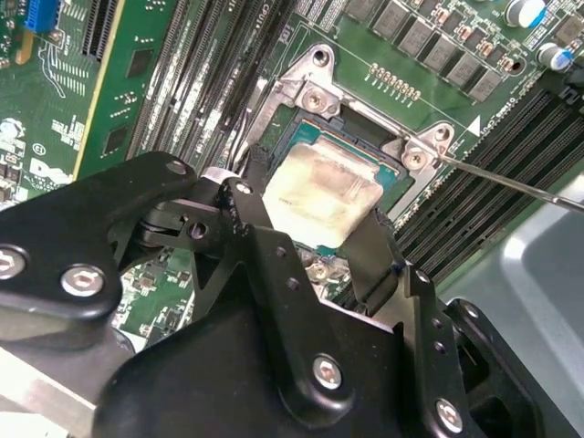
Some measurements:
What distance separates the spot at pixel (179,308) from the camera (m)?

That's 0.204 m.

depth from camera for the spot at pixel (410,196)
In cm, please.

Approximately 15.6 cm.

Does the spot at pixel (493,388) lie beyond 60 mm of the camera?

Yep

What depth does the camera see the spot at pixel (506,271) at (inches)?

It's 6.5 in away.

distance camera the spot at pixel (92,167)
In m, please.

Maybe 0.124 m.

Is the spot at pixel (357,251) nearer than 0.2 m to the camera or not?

Yep

